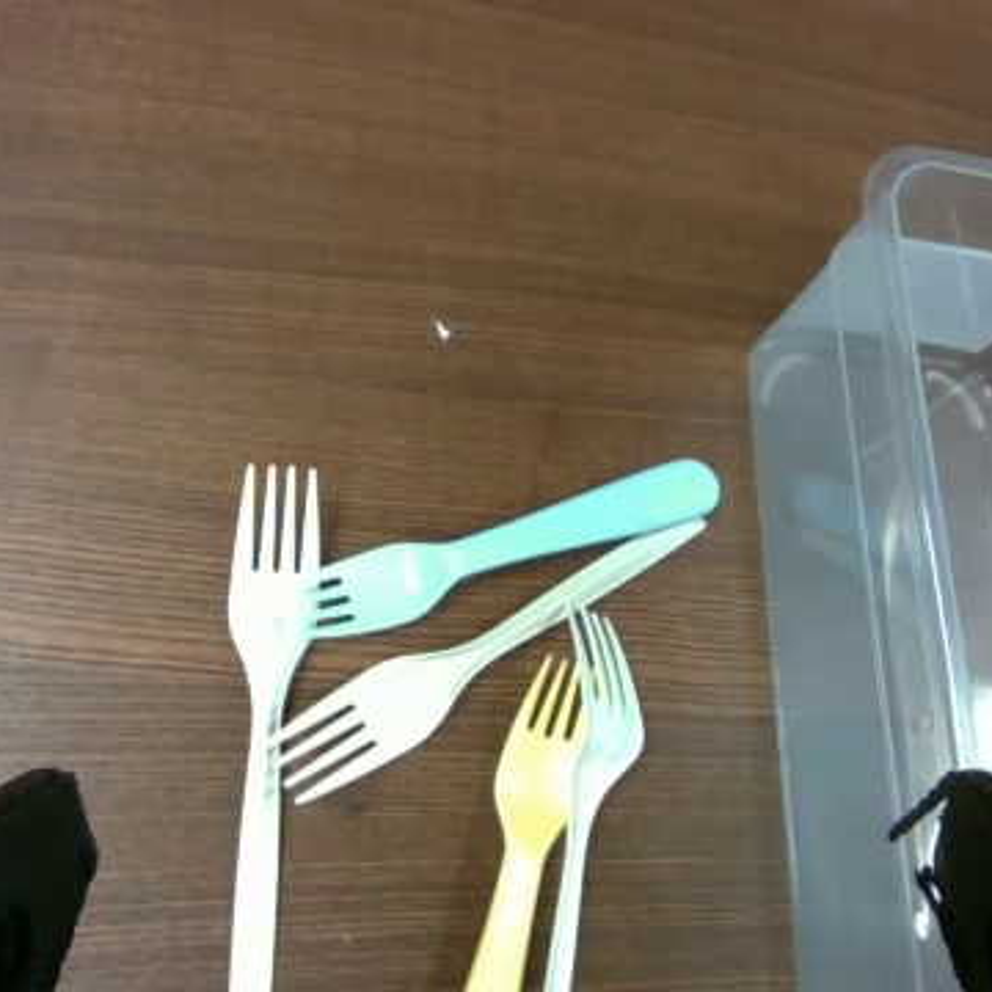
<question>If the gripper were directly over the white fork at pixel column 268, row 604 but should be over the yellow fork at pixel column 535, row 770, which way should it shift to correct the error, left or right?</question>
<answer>Right</answer>
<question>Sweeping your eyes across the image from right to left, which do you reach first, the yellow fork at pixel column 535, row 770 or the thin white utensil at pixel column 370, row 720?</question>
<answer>The yellow fork</answer>
